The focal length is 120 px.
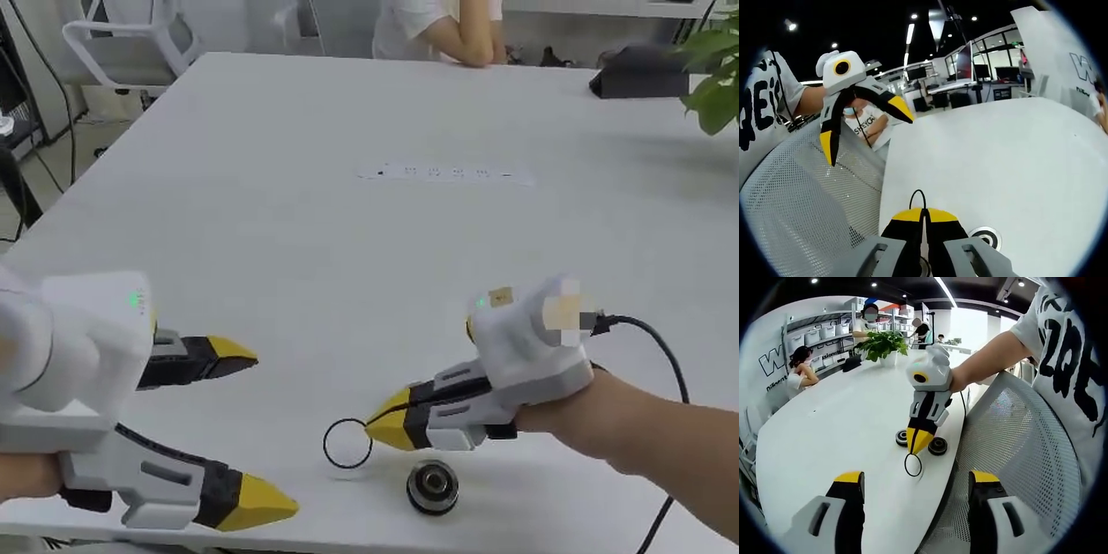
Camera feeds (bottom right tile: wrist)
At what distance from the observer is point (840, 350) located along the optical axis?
2085 mm

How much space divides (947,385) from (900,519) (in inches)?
9.87

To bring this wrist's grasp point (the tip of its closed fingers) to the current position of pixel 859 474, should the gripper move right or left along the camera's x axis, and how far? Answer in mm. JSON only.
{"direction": "left", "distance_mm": 60}

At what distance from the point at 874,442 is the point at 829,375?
2330 mm

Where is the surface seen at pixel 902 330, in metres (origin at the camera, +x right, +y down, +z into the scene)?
(-0.647, -2.855, 3.206)

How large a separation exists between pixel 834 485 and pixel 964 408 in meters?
0.41

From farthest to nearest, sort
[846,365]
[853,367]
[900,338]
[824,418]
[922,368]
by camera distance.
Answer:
1. [853,367]
2. [846,365]
3. [900,338]
4. [824,418]
5. [922,368]

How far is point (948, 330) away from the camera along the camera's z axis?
3.78m

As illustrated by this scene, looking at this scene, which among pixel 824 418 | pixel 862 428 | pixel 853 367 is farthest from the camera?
pixel 853 367

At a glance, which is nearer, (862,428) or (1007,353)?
(1007,353)

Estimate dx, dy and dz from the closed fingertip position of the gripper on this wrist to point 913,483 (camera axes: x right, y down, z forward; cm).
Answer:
(-1.9, 6.8, 9.2)

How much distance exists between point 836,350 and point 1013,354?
319.1 cm

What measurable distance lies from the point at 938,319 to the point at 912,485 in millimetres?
5333

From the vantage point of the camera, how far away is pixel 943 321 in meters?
3.67

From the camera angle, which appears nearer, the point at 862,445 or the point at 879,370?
the point at 862,445

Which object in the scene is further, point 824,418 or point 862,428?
point 824,418

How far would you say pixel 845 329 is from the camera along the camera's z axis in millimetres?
1534

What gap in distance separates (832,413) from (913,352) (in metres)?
1.38

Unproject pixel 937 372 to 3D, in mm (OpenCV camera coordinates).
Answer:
(26, -73, 189)

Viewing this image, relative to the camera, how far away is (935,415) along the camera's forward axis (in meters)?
0.22

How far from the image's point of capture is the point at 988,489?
69 mm

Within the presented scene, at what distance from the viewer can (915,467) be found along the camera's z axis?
0.24 m

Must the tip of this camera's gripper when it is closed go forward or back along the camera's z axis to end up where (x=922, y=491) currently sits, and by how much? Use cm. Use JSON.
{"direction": "forward", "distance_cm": 7.9}

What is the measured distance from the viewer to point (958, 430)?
1.055ft

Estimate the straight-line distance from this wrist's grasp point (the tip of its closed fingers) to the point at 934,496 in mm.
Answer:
112

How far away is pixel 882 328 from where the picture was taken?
8.307ft

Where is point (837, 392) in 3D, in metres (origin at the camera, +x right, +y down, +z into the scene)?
(-0.469, -0.138, 0.552)
